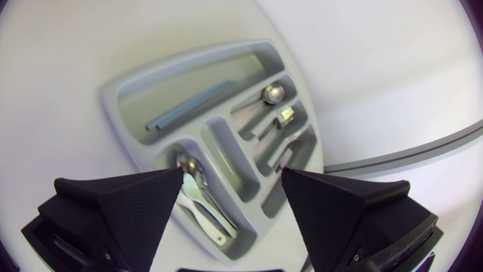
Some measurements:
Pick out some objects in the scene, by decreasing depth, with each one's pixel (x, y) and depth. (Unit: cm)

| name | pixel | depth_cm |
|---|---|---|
| metal fork | [286, 116] | 37.9 |
| metal spoon | [273, 94] | 36.6 |
| gray cutlery tray | [249, 189] | 23.9 |
| white plastic utensil | [213, 232] | 20.6 |
| blue chopstick | [161, 122] | 19.8 |
| metal spoon | [189, 165] | 19.6 |

